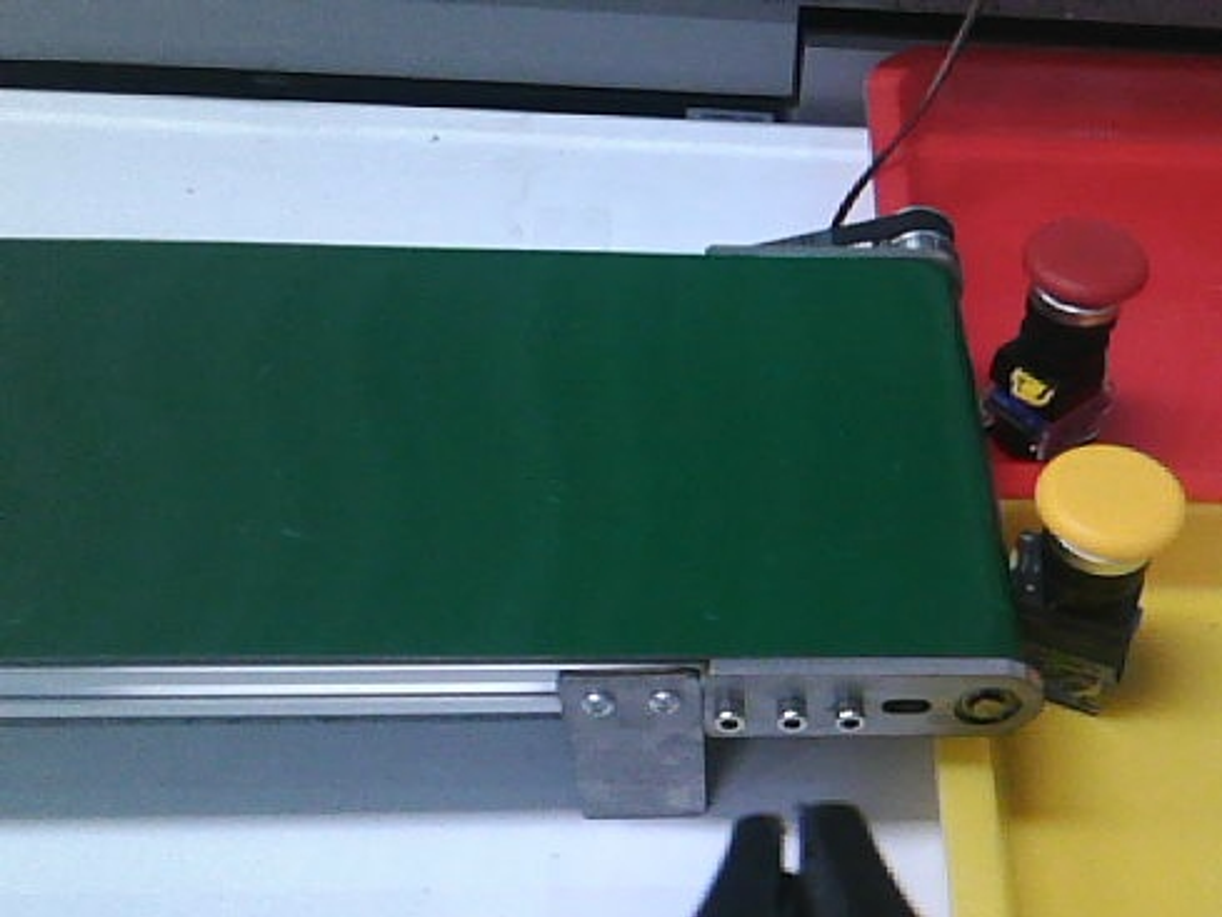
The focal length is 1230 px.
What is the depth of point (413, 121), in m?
0.54
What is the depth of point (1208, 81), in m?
0.53
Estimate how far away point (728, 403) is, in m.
0.34
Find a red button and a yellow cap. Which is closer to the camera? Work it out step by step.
Red button: pixel (1085, 263), depth: about 37.0 cm
Yellow cap: pixel (1108, 498), depth: about 31.2 cm
Depths: 31.2 < 37.0
Answer: yellow cap
